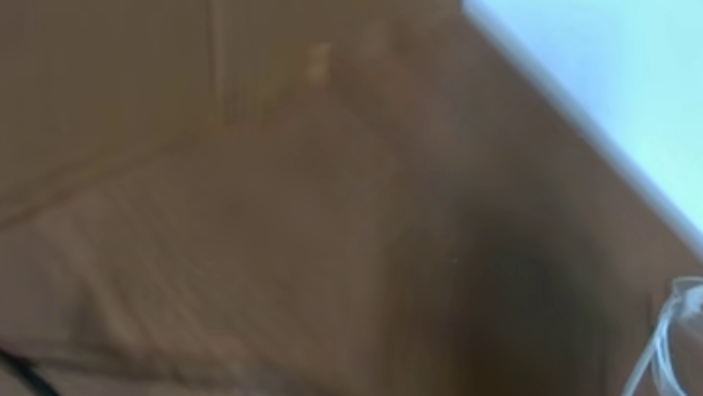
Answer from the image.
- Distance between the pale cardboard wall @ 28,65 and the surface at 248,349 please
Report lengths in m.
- 0.178 meters
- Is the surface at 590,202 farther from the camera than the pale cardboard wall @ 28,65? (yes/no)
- yes
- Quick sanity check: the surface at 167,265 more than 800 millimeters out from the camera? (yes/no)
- no
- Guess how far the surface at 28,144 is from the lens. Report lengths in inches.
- 14.2 inches
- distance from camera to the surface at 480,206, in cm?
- 44.8 centimeters
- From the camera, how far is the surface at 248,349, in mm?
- 374 millimeters
